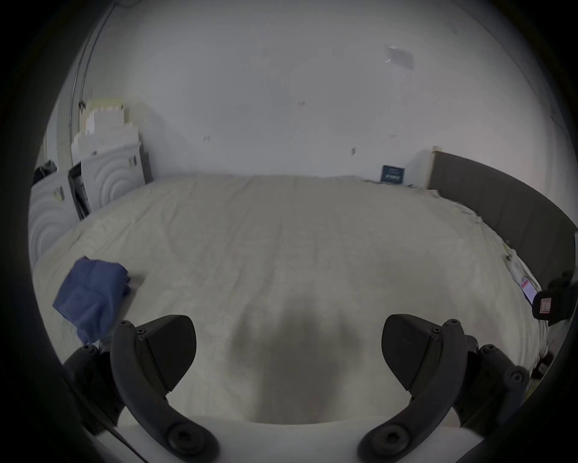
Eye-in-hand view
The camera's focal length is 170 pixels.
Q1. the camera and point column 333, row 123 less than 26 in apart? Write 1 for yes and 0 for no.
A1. 0

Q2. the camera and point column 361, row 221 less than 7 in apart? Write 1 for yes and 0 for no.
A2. 0

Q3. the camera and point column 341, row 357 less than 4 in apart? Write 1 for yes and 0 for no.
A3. 0

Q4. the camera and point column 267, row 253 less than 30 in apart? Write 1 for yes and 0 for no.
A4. 1

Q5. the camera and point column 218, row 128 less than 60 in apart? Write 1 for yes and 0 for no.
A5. 1

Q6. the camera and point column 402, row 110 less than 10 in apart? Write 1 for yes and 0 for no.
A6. 0

